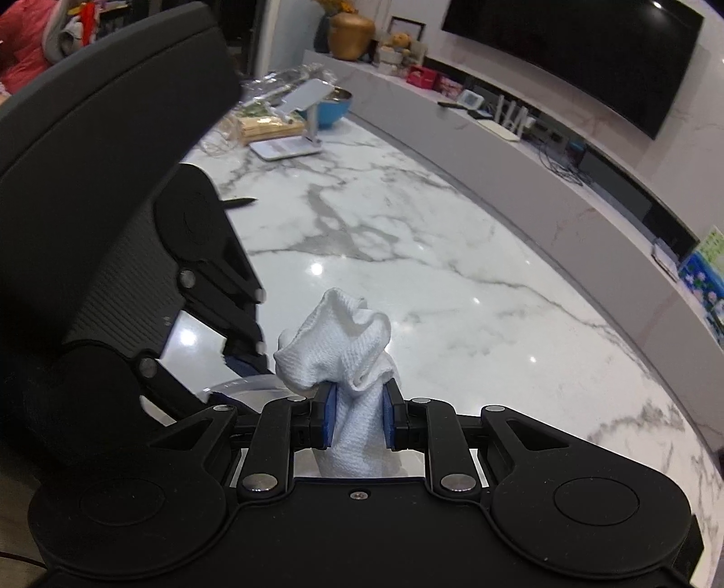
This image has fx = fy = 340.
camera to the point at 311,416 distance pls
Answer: 9.6 cm
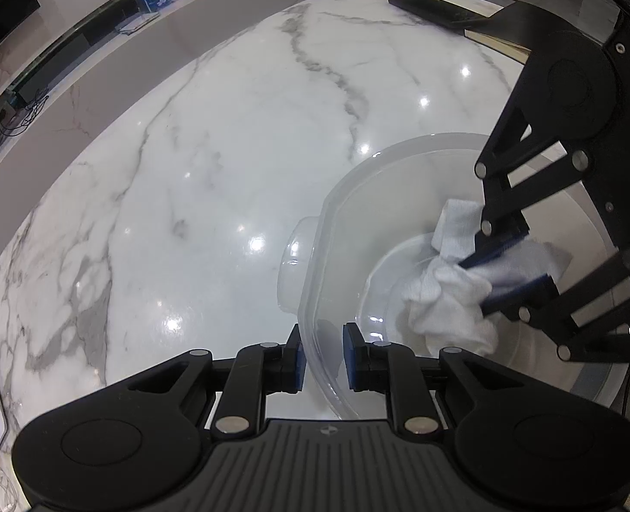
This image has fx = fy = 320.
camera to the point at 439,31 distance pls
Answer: 26.9 cm
